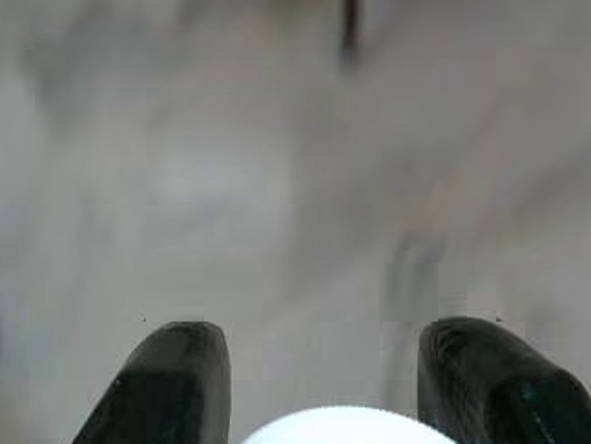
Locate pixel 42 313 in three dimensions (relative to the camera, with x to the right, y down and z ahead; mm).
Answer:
(-322, 115, 920)

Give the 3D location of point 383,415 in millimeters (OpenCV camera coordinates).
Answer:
(9, 20, 74)

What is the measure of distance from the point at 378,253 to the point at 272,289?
0.430ft

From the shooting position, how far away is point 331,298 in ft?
2.787

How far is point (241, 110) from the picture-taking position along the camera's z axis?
100.7 cm

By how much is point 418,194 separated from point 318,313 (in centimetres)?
19.0

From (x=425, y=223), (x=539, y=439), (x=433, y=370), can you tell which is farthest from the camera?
(x=425, y=223)

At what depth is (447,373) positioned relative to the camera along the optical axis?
0.272 feet

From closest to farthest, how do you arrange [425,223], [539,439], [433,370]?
1. [539,439]
2. [433,370]
3. [425,223]

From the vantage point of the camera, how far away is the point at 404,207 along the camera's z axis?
35.08 inches

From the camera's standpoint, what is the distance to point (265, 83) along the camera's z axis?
102.1cm

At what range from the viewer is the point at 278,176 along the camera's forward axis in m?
0.941

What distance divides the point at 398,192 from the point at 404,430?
33.03 inches

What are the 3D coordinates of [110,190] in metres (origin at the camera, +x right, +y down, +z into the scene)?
(-0.249, -0.042, 0.987)

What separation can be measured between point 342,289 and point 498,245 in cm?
18.7

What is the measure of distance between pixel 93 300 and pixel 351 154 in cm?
37.1

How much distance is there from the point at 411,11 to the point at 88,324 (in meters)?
0.596

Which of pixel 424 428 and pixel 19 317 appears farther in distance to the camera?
pixel 19 317

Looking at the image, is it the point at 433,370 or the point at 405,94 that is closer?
the point at 433,370

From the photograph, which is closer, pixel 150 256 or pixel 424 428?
pixel 424 428

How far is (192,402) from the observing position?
0.070m

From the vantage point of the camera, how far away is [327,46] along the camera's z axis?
1029 mm

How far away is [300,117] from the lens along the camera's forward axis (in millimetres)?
980
